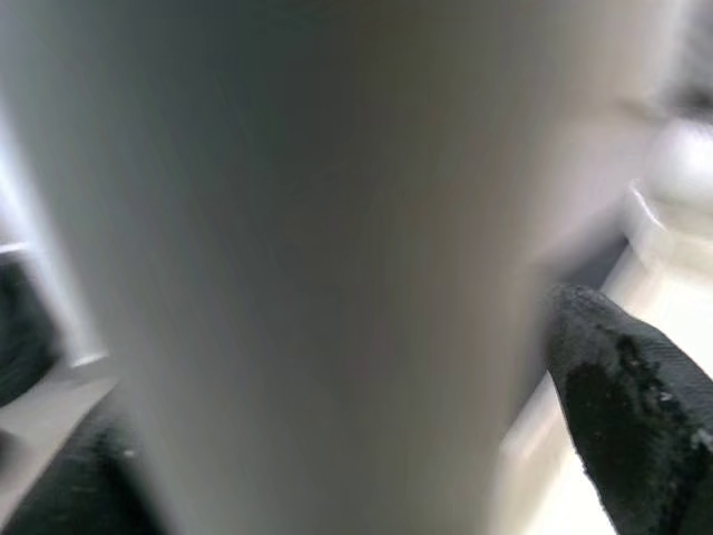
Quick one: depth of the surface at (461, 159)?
Around 0.077 meters.

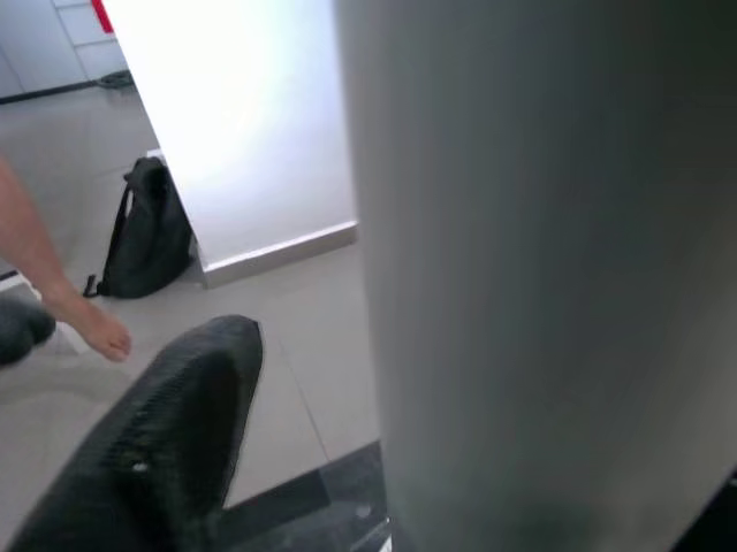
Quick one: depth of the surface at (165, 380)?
Around 0.071 meters.

